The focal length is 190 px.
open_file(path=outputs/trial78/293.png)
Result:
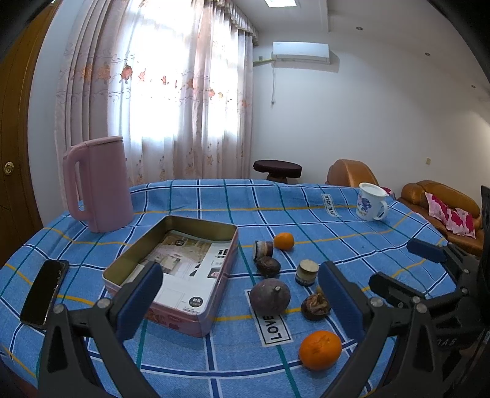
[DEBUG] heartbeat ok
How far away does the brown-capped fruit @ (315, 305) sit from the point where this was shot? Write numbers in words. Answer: twenty centimetres
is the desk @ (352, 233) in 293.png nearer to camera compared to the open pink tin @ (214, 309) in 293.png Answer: no
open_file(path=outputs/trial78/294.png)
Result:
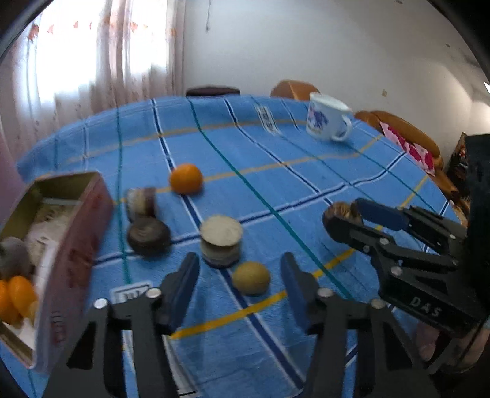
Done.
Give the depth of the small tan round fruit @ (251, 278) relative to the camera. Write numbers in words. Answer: twelve centimetres
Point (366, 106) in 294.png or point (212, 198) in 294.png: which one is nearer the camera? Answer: point (212, 198) in 294.png
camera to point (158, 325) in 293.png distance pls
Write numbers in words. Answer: eighteen centimetres
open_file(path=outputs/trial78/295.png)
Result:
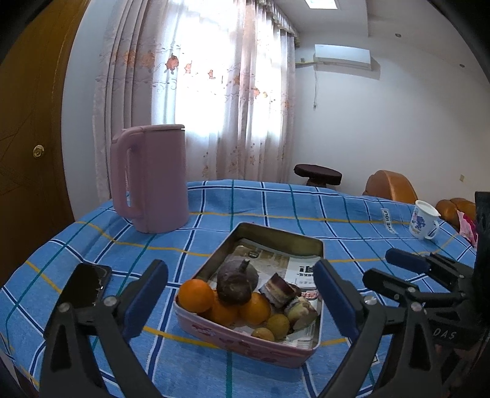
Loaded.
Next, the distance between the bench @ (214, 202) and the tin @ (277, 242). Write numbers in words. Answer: twenty-one centimetres
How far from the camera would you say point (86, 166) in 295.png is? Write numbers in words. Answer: sixty-one centimetres
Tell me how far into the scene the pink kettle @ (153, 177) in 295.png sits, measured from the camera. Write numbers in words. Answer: thirty-two centimetres
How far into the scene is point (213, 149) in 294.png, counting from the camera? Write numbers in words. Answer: twenty-nine centimetres
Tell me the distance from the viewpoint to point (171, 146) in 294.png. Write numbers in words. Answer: twenty-eight centimetres
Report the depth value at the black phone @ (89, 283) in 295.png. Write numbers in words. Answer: nineteen centimetres
